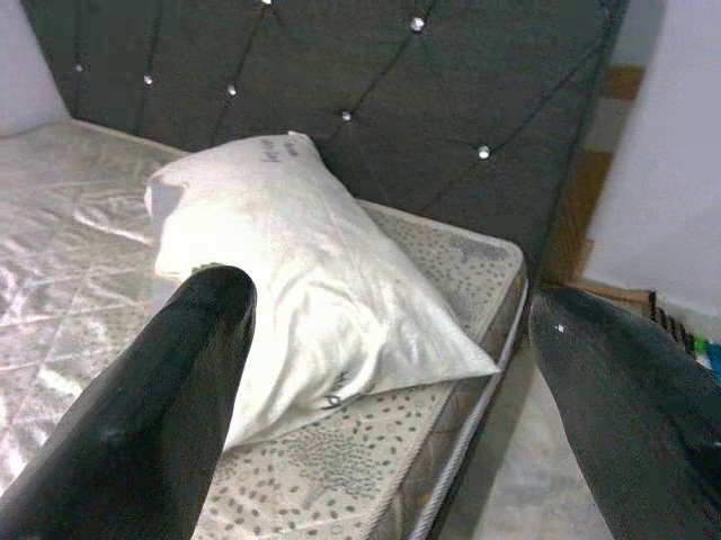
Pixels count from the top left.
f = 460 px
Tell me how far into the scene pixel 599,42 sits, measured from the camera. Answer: It's roughly 61.4 centimeters from the lens.
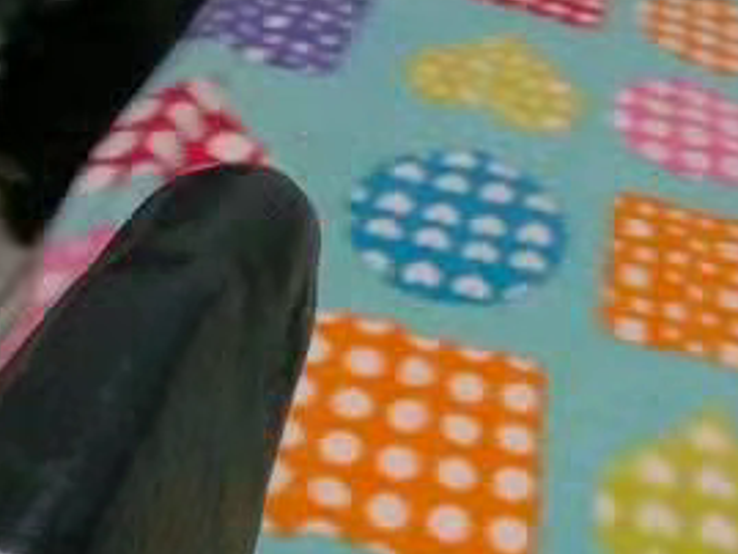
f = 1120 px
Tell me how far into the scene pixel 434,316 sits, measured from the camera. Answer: It's roughly 61.0 centimeters from the lens.
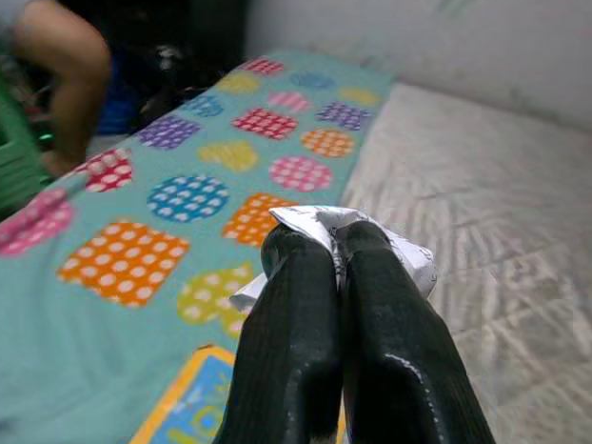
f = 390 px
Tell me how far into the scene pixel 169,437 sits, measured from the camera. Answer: It's roughly 37.5 centimeters from the lens.
